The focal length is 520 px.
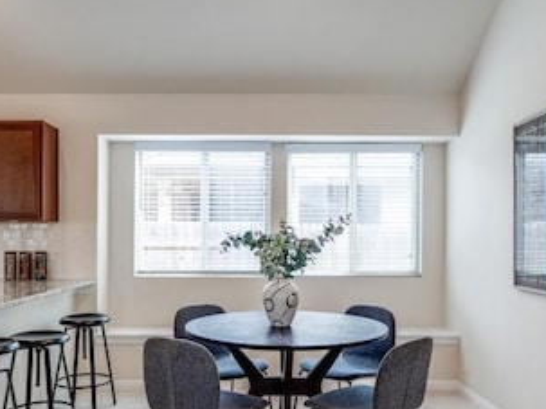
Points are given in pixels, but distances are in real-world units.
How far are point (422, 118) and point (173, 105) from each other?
213 cm

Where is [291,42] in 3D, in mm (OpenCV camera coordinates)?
(141, -1210, 4145)

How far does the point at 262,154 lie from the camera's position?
4.86 metres

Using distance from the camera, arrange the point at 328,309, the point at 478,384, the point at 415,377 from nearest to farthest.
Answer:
1. the point at 415,377
2. the point at 478,384
3. the point at 328,309

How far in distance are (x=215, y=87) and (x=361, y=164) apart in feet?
4.89

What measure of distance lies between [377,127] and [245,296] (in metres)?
1.88

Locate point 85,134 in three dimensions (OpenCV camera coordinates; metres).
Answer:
(-1.59, -0.58, 4.57)

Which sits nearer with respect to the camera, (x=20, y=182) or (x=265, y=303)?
(x=265, y=303)

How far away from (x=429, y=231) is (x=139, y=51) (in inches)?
115

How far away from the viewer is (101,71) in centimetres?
440

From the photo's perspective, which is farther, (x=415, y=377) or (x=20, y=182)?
(x=20, y=182)

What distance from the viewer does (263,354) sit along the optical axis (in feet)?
14.5

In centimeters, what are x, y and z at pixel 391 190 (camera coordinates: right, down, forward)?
(111, -11, 492)

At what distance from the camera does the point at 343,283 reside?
474cm

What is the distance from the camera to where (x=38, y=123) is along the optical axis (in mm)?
4276

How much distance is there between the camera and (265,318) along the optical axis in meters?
3.02

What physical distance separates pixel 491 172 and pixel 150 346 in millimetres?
2825

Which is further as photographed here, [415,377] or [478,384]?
[478,384]

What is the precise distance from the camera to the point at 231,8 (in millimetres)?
3933

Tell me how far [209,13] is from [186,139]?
45.7 inches

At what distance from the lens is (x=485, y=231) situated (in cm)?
395

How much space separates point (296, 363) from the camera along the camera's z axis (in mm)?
4538

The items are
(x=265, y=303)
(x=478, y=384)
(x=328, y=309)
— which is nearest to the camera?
(x=265, y=303)
